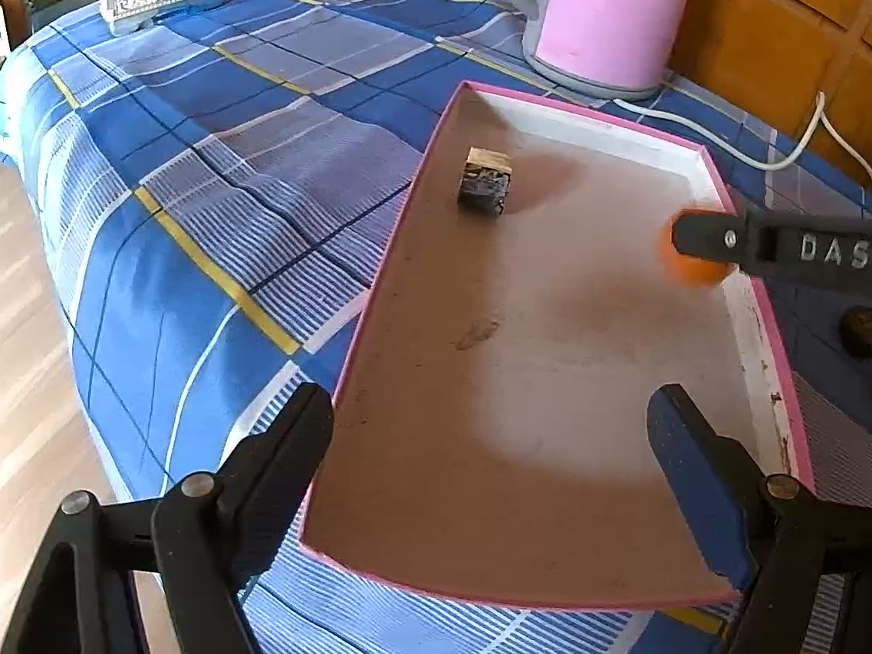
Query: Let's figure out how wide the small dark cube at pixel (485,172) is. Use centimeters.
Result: 2.4 centimeters
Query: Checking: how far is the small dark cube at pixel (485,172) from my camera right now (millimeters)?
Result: 238 millimeters
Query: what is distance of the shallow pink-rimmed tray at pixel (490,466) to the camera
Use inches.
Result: 6.4 inches
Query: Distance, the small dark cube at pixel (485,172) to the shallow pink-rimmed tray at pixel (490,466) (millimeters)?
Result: 143 millimeters
